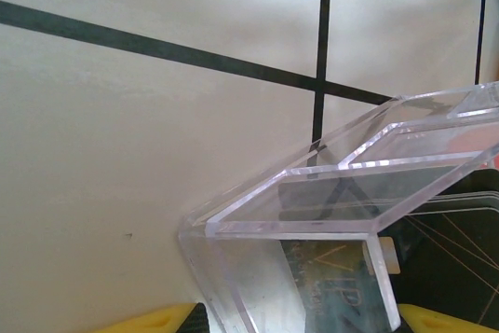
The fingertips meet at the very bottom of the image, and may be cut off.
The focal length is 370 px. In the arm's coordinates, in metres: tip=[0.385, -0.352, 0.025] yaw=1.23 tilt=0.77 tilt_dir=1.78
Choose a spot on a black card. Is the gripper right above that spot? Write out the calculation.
Black card: at (459, 258)
Spot straight below the gripper: (271, 307)
Error right in the image ≈ 0.023 m
Error up in the image ≈ 0.018 m
Image right, in the arm's axes = (cos(yaw), sin(yaw)) = (cos(1.23), sin(1.23)) = (0.334, 0.942)
Image up, in the arm's axes = (-sin(yaw), cos(yaw)) = (-0.942, 0.334)
Move = error right × image right + error up × image up = 0.023 × (0.334, 0.942) + 0.018 × (-0.942, 0.334) = (-0.009, 0.028) m
Goal = tip + move = (0.385, -0.352) + (-0.009, 0.028) = (0.376, -0.324) m
Length of the move = √((-0.009)² + 0.028²) = 0.029 m
Lined up (within 0.02 m)? 0.029 ≥ 0.02, so no
